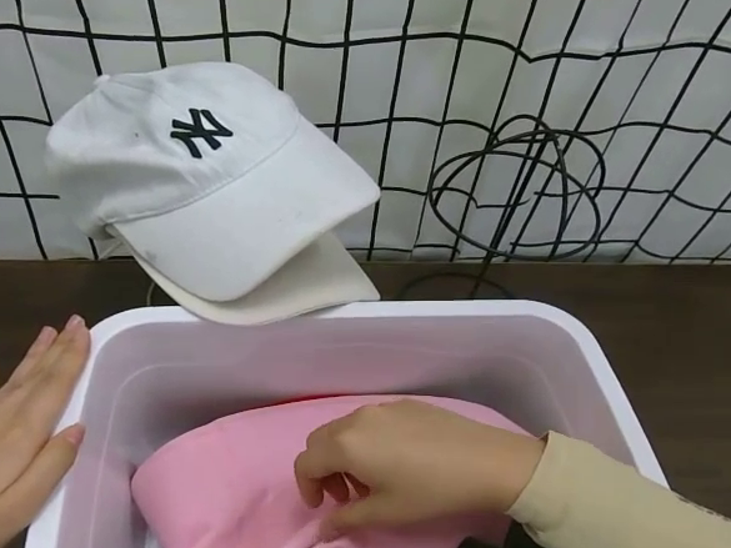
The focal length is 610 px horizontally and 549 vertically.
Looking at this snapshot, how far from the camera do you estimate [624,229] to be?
729 millimetres

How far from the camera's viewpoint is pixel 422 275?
26.81 inches

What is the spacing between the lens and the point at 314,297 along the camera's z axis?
1.321 ft

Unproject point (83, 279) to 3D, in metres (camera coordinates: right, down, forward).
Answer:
(-0.290, 0.006, 0.615)

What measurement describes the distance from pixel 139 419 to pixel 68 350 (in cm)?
10.9

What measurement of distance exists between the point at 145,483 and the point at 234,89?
12.14 inches

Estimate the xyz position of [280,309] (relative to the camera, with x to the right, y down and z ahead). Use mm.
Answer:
(-54, 25, 384)

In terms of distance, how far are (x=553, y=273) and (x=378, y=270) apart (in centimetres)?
20.7

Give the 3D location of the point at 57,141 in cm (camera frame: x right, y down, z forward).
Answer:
(-21.7, -10.4, 42.6)

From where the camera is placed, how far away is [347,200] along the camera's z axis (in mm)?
385

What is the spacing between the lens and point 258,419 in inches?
17.48

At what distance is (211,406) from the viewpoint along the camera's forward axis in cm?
45.1

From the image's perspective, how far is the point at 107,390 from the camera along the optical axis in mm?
365

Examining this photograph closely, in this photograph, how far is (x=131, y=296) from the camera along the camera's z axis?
2.032 ft

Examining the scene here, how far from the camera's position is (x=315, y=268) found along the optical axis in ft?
1.42
